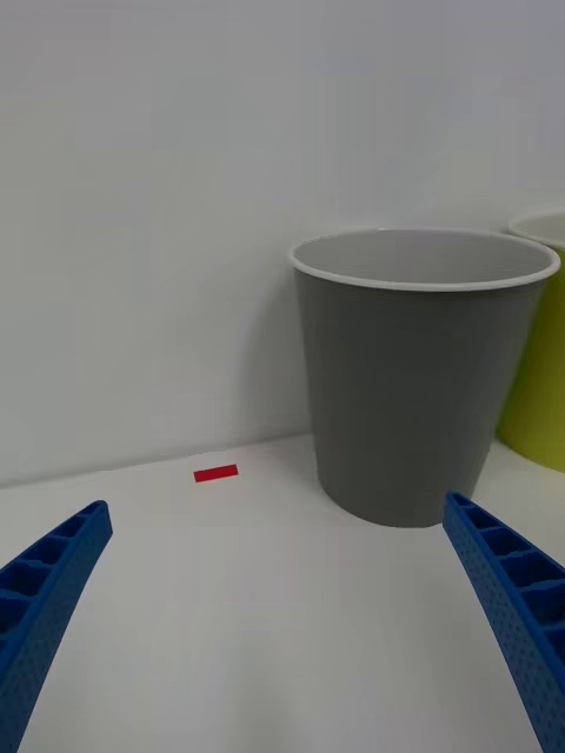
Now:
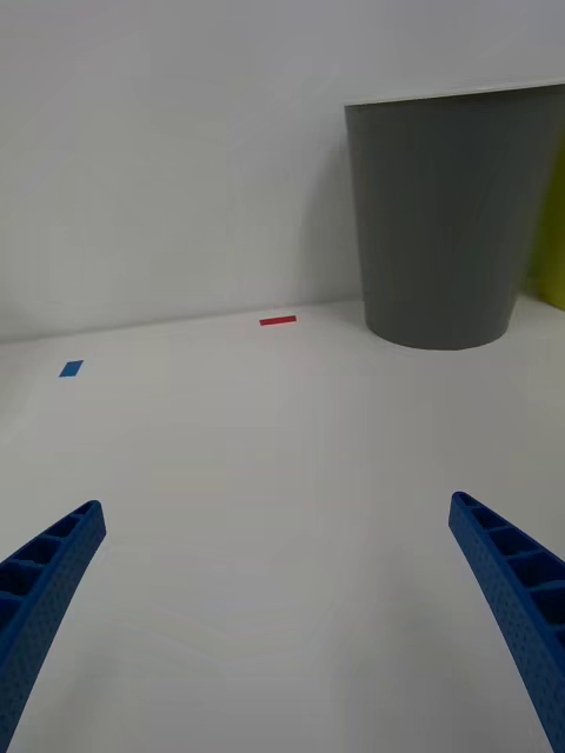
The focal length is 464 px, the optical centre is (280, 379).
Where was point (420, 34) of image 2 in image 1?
[370, 170]
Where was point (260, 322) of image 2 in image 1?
[195, 476]
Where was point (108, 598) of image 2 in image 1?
out of view
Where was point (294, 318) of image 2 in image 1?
[235, 469]
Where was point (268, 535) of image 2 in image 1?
out of view
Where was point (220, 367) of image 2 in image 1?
[147, 563]
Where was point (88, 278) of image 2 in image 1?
out of view
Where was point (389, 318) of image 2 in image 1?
[347, 488]
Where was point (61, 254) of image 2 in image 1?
out of view
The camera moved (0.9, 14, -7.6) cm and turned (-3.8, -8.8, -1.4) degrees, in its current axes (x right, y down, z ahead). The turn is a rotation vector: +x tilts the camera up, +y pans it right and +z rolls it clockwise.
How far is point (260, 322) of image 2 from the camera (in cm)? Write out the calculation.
In image 1: (195, 476)
Lens distortion: small
Without the rotation = (195, 476) rotated by (3.8, 8.8, 1.4) degrees = (266, 442)
Parallax in y = 442 - 322 = 120 px
Pixels from centre = 442 - 379 = 63 px
Depth = (focal length · move down - pixels from centre · move ahead) / parallax = (464 · 14 - 63 · (-7.6)) / 120 = (6496 - (-478.8)) / 120 = 6974.8 / 120 = 58.1 cm
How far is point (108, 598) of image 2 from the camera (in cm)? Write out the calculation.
In image 1: out of view, so can't triangulate
Estimated depth ≈ 26.0 cm
